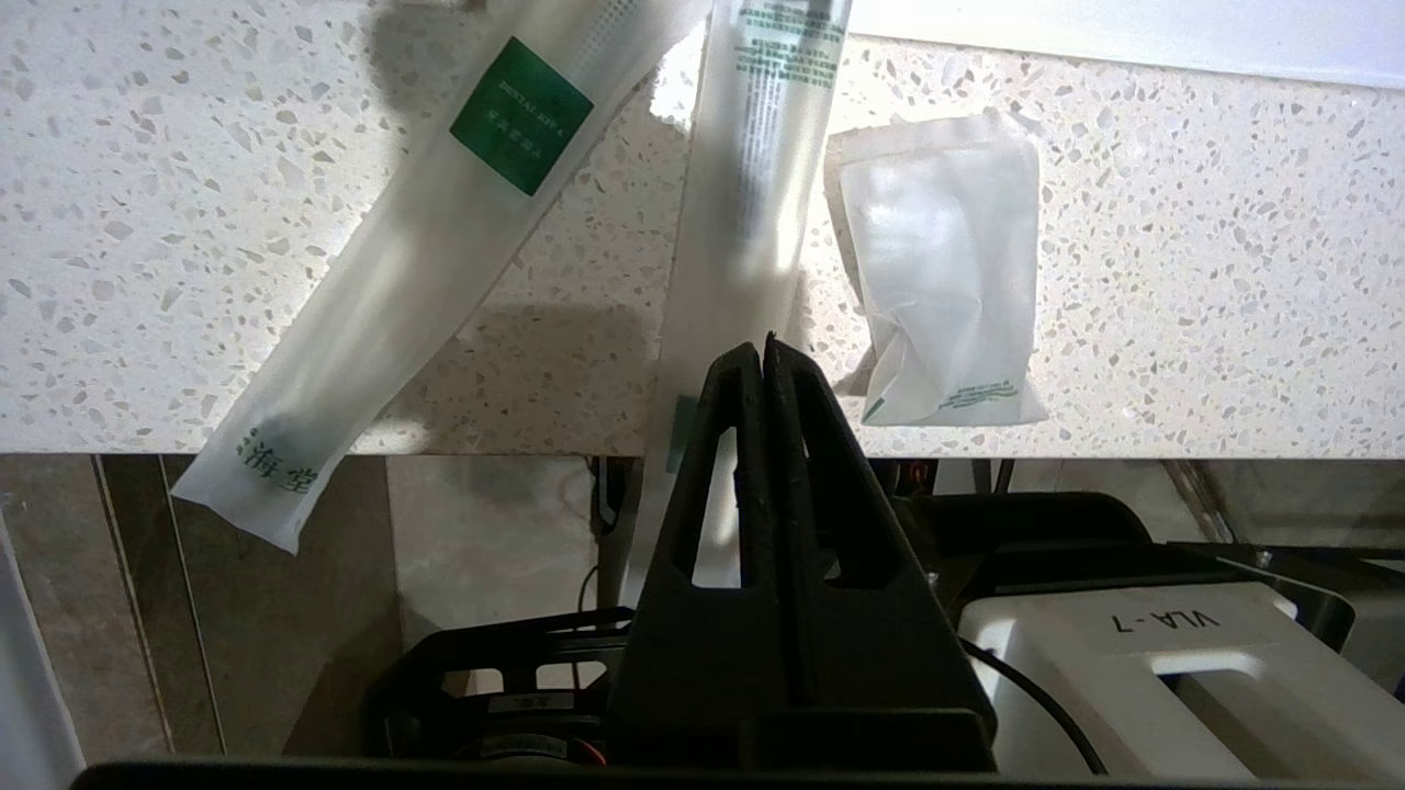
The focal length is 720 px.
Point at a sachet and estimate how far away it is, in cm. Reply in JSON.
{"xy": [943, 275], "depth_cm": 19.6}
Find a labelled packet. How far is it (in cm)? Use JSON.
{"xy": [439, 254], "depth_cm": 18.2}
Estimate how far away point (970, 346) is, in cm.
19.7
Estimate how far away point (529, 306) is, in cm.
20.7
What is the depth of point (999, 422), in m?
0.216
